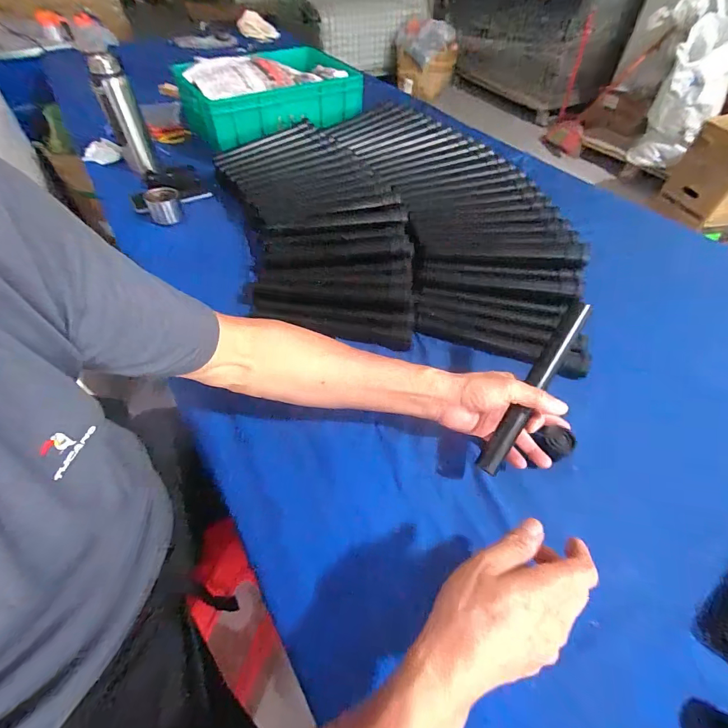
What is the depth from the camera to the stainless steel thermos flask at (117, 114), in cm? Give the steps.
Edges: (97, 52), (147, 175)
Real span across the line of sight ≈ 29.1 cm
Span in pixels = √((147 − 97)² + (175 − 52)²) = 133 px
Focal length ≈ 390 px
Depth = focal length × real span / span in pixels = 390 × 29.1 / 133 = 85.3 cm
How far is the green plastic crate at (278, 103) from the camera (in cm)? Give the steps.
Edges: (181, 110), (363, 84)
Real span across the line of sight ≈ 47.8 cm
Span in pixels = √((363 − 181)² + (110 − 84)²) = 184 px
Depth = focal length × real span / span in pixels = 390 × 47.8 / 184 = 101.3 cm
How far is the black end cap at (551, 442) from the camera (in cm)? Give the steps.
Edges: (543, 426), (568, 456)
Real span across the line of sight ≈ 4.6 cm
Span in pixels = √((568 − 543)² + (456 − 426)²) = 39 px
Depth = focal length × real span / span in pixels = 390 × 4.6 / 39 = 46.0 cm
